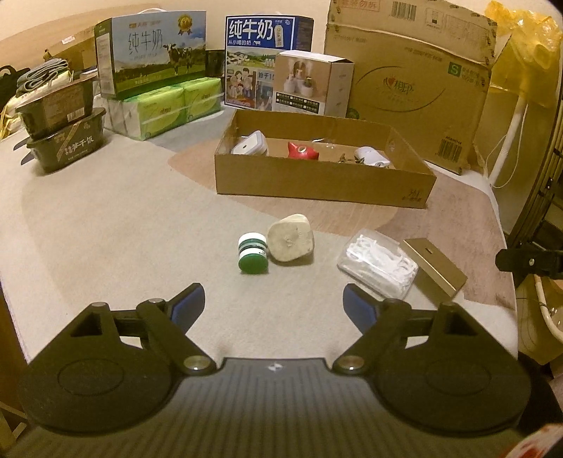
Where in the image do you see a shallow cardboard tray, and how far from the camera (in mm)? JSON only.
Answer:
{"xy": [316, 183], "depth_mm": 360}

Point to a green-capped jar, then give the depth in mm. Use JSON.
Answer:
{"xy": [251, 252], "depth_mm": 260}

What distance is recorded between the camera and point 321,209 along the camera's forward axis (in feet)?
1.202

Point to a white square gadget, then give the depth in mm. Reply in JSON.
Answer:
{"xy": [248, 144], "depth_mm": 407}

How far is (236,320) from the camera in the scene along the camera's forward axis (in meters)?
0.230

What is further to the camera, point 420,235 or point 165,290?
point 420,235

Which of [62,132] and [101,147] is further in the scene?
[101,147]

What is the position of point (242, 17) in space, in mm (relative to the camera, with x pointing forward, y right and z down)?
(527, -84, -537)

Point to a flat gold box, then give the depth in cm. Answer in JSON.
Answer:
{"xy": [434, 266], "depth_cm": 24.6}

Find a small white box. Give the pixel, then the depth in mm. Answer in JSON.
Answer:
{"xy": [313, 86], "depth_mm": 475}

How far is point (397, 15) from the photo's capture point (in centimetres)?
39.0

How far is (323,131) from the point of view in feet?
1.706

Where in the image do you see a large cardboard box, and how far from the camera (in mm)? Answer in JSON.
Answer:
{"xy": [415, 84], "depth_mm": 461}

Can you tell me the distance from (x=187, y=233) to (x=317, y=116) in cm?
35.4

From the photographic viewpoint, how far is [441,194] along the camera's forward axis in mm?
433

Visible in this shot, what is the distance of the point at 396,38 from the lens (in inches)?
16.59

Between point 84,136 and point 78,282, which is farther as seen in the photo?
point 84,136

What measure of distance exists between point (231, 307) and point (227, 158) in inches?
7.60

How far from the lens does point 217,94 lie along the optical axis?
0.635 m

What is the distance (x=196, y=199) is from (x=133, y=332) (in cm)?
29.7

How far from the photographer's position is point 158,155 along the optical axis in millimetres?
462

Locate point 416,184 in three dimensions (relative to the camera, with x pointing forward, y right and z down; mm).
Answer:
(359, 218, -59)

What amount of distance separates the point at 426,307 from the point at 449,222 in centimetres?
19.7
